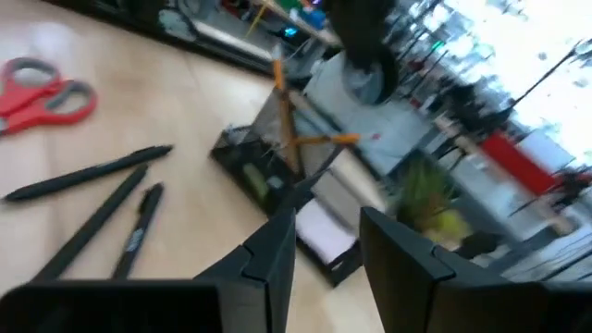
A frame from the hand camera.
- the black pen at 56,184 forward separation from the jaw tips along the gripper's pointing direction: 9.9 cm
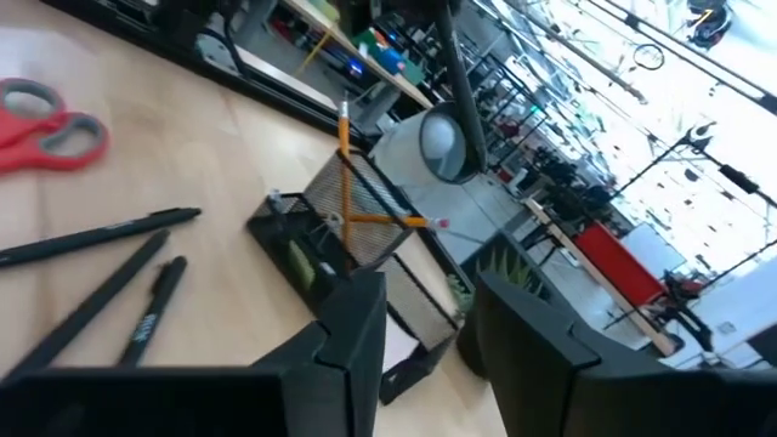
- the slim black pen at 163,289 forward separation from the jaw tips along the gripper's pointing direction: 12.3 cm
